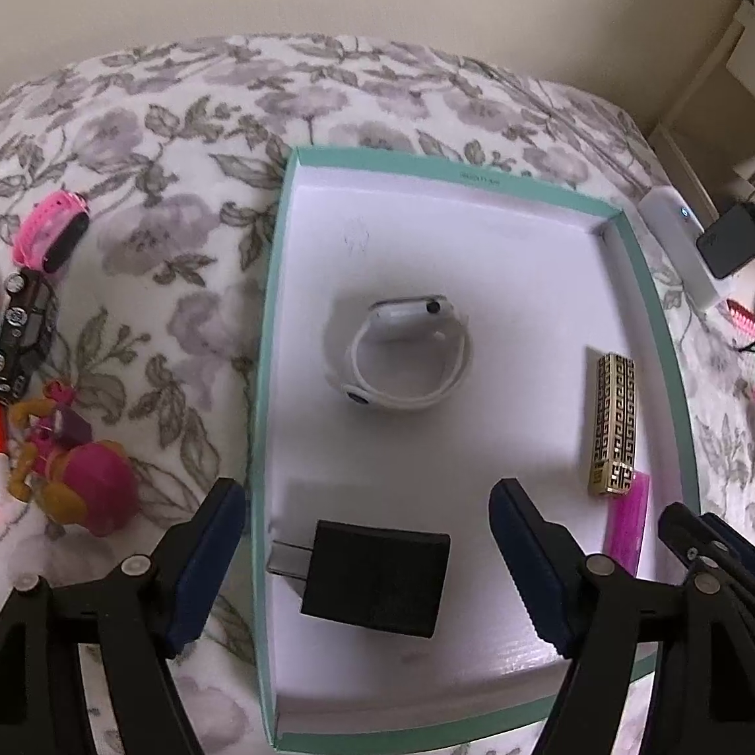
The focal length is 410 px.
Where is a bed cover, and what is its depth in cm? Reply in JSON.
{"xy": [173, 141], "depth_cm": 23.2}
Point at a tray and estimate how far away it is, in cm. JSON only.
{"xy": [544, 266], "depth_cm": 23.3}
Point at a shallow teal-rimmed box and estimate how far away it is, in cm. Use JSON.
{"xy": [367, 159], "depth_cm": 21.2}
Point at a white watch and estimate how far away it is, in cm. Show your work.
Location: (426, 320)
Opposite edges: (405, 297), (405, 410)
Size in pixels = 410 - 297 = 113 px
True size ~ 4.7 cm
Depth = focal length * true size / size in pixels = 410 * 4.7 / 113 = 17.1 cm
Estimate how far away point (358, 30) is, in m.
0.31
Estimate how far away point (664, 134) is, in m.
0.38
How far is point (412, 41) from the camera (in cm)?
32.2
